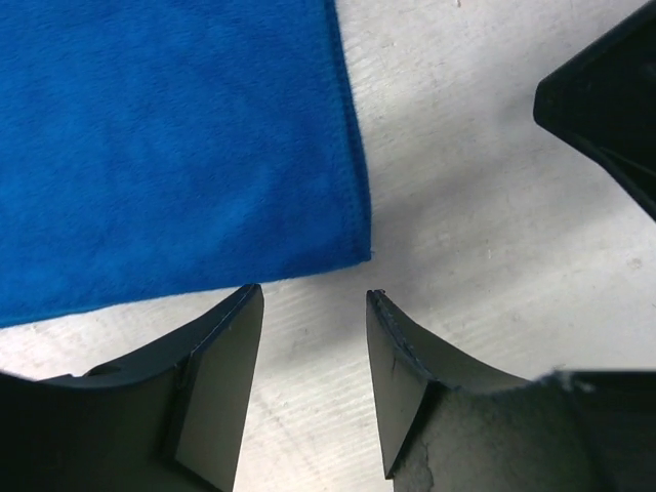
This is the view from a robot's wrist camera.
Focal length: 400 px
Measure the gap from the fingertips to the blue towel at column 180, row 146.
9 cm
